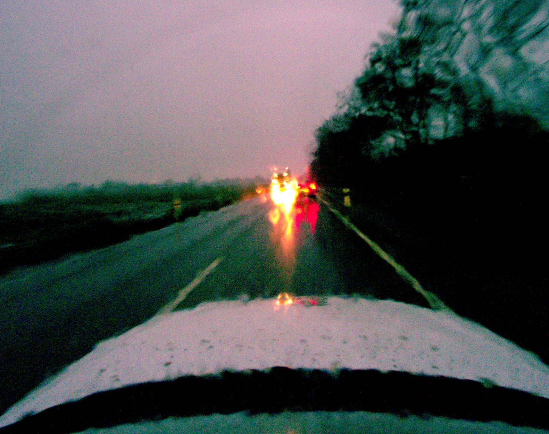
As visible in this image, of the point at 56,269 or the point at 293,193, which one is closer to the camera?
the point at 56,269

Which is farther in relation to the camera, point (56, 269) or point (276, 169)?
point (276, 169)

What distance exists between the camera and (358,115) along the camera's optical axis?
21.8m

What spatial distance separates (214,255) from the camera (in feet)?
21.9

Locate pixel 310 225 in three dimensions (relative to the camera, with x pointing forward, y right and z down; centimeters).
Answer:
(2286, 266, 53)

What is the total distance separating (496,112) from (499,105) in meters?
0.29

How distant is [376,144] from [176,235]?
79.3ft

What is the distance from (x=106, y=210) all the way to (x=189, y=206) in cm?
2582

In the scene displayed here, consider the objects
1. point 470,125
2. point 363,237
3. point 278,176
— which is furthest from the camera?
point 278,176

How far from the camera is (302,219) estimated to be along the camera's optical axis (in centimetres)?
2276

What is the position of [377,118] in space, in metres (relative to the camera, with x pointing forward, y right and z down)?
(21.23, 7.46, -6.97)

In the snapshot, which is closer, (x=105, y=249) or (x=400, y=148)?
(x=105, y=249)

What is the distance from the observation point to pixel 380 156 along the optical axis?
96.6ft

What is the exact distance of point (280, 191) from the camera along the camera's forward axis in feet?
186

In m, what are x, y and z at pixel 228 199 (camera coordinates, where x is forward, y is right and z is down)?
(28.34, -4.08, -1.62)

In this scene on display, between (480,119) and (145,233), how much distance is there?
13.7 meters

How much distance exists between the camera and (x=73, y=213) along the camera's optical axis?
40676 millimetres

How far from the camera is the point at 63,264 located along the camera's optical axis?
7.15 m

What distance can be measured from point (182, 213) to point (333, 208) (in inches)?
348

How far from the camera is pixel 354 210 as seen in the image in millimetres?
16928

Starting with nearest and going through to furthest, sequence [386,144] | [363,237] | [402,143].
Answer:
[363,237], [402,143], [386,144]

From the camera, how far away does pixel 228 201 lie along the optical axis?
2790cm

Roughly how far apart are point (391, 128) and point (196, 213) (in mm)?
15322
